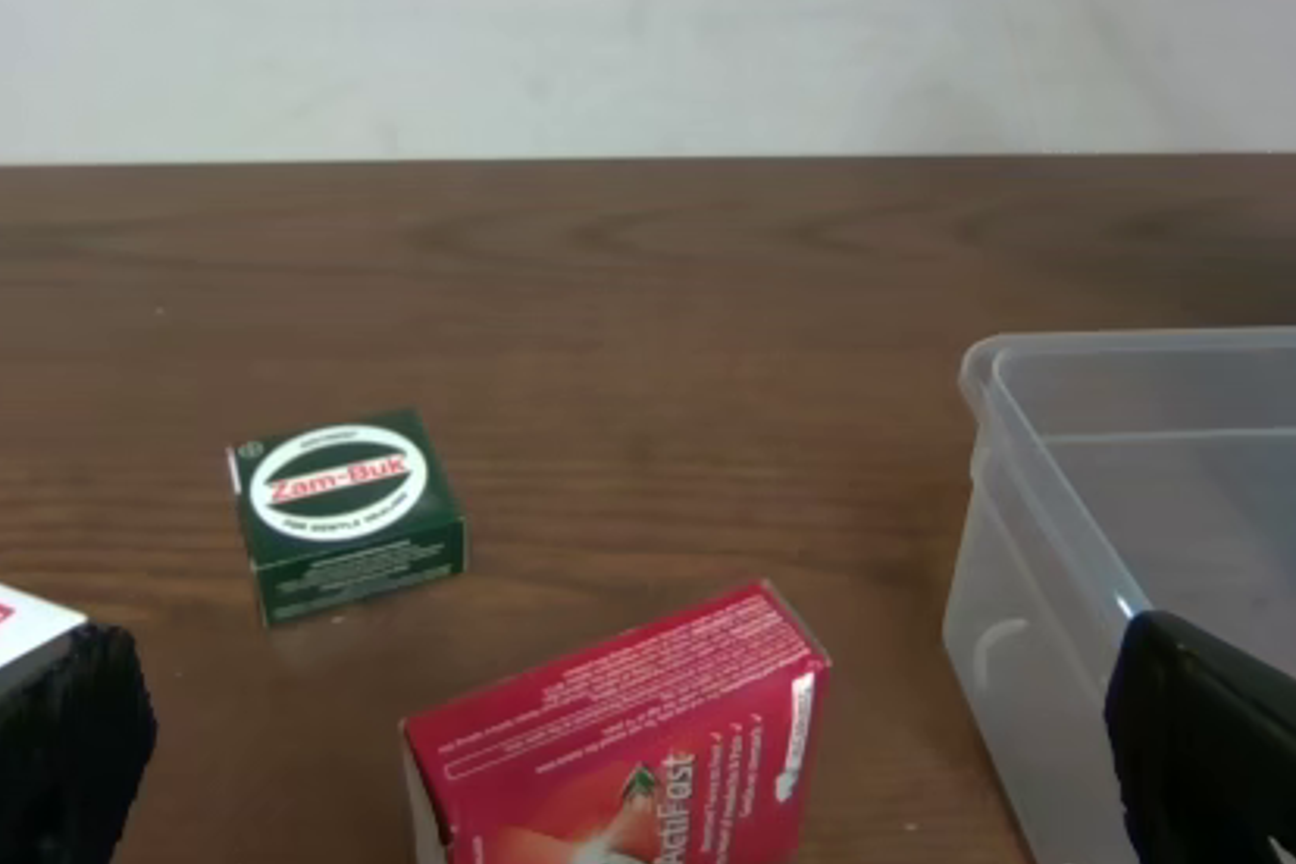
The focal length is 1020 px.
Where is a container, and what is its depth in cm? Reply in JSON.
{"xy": [1206, 455], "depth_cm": 28.8}
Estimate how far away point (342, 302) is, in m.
0.470
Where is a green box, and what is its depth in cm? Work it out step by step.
Location: (352, 518)
Edges: (246, 537), (450, 488)
Size in pixels = √((450 - 246)² + (537 - 488)²) = 210 px
True size ≈ 6.3 cm
Distance = focal length × true size / size in pixels = 1020 × 6.3 / 210 = 30.6 cm
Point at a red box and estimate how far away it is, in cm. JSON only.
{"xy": [621, 762], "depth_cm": 19.6}
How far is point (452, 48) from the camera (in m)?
0.580
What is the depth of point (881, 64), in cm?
60.3
